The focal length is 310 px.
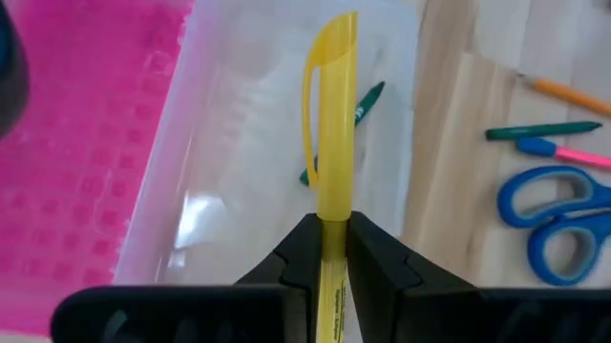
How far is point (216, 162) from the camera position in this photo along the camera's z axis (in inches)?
7.47

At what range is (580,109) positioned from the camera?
22.6 cm

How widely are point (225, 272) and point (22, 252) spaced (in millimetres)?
112

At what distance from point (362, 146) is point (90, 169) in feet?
0.548

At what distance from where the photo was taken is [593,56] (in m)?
0.237

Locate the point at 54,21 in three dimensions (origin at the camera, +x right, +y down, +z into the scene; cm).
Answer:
(-16.3, -9.9, 19.7)

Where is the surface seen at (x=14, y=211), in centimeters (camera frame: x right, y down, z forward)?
(-16.6, 2.1, 17.3)

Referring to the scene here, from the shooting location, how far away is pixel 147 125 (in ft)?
0.627

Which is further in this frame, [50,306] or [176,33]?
[176,33]

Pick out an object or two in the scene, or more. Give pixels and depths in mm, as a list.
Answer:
- supply box (239, 143): 194 mm

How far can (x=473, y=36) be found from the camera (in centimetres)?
23.1

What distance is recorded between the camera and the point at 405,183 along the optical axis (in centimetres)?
20.2

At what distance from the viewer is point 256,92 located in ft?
0.661

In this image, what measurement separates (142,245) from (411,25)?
234mm

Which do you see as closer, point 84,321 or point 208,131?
point 84,321

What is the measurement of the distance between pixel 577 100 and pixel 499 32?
75 mm

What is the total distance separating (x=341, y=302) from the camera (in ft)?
0.346

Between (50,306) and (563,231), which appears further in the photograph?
(563,231)
